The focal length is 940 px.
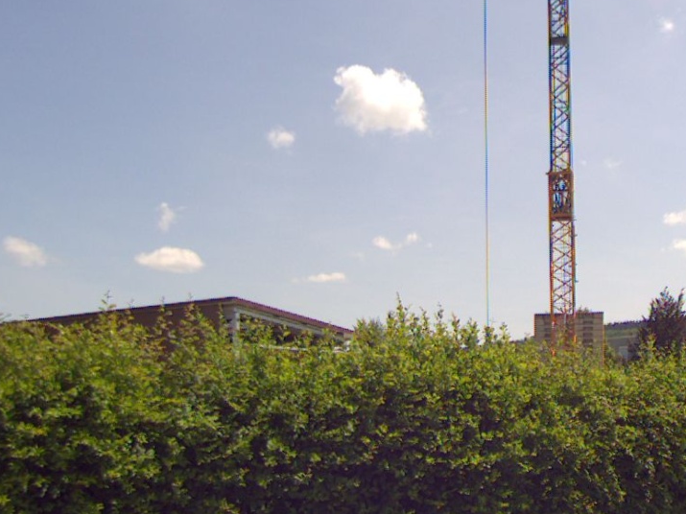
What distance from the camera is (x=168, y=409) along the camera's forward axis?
7.55 meters

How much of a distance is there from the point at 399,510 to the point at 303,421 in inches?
44.3

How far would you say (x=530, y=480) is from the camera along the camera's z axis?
928 centimetres

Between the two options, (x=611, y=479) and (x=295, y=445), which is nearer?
(x=295, y=445)

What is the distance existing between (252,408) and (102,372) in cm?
119

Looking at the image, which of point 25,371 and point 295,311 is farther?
point 295,311

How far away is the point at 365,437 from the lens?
8008mm

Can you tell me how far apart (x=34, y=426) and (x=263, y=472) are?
179 cm

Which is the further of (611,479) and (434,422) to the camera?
(611,479)

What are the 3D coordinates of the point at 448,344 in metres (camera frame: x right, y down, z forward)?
(1.03, 0.81, 9.08)

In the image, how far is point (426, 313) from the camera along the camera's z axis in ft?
30.2

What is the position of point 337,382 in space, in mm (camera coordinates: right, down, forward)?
(-48, 1053, 8288)

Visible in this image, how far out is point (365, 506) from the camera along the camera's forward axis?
27.0 ft

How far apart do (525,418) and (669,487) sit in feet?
7.83

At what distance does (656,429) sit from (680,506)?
0.94m

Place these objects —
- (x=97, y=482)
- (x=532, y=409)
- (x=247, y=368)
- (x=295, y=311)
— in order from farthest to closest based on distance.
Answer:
(x=295, y=311) > (x=532, y=409) > (x=247, y=368) > (x=97, y=482)

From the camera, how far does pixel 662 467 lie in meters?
9.86

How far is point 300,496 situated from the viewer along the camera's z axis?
26.5 ft

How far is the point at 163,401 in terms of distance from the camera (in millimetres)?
7824

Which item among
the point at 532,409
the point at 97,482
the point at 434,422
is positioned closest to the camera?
the point at 97,482

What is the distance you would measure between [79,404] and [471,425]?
140 inches

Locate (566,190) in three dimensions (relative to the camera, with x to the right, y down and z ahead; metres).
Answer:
(12.30, -3.53, 51.64)

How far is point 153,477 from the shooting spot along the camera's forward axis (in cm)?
732
